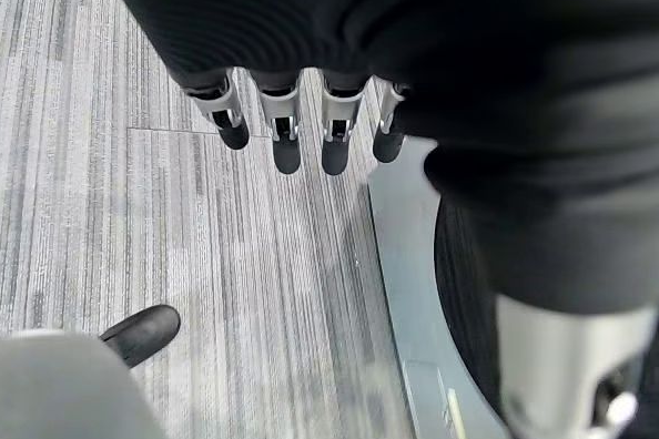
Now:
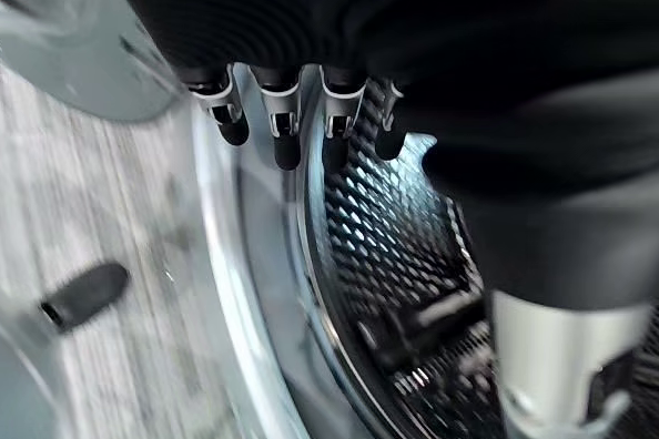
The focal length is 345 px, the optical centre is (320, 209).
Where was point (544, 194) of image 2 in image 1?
on the gripper
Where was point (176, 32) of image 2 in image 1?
on the gripper
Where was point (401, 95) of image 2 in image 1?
on the gripper
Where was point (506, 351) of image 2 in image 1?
on the gripper
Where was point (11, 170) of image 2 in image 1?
[250, 157]
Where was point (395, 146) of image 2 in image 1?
on the gripper
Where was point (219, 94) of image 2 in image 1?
on the gripper
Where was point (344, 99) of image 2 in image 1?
on the gripper
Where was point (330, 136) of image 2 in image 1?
on the gripper
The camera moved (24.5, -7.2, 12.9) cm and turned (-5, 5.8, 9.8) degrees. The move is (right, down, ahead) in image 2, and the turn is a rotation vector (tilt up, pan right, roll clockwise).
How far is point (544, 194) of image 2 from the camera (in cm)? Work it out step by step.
Match in image 1: it moves with the camera, so can't triangulate
Depth ≈ 6.4 cm
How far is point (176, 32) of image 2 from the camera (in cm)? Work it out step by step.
Match in image 1: it moves with the camera, so can't triangulate
Depth ≈ 7.4 cm
